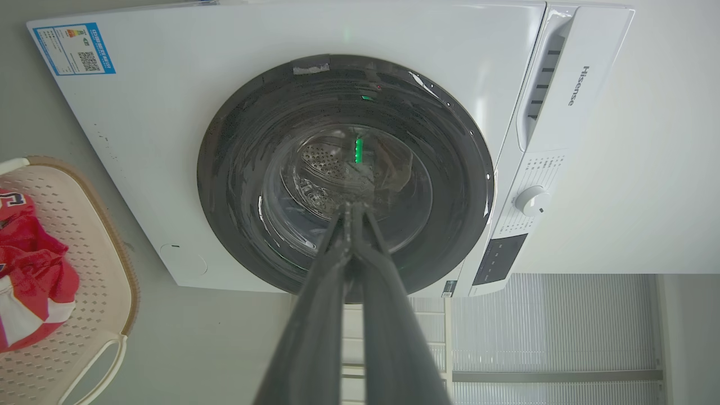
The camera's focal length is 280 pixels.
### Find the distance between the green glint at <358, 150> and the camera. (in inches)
18 inches

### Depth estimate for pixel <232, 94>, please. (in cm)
40 centimetres

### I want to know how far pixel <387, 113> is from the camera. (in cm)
38 centimetres

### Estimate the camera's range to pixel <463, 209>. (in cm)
46 centimetres

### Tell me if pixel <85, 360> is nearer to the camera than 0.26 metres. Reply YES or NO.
NO

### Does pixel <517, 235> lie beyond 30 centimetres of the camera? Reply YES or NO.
YES

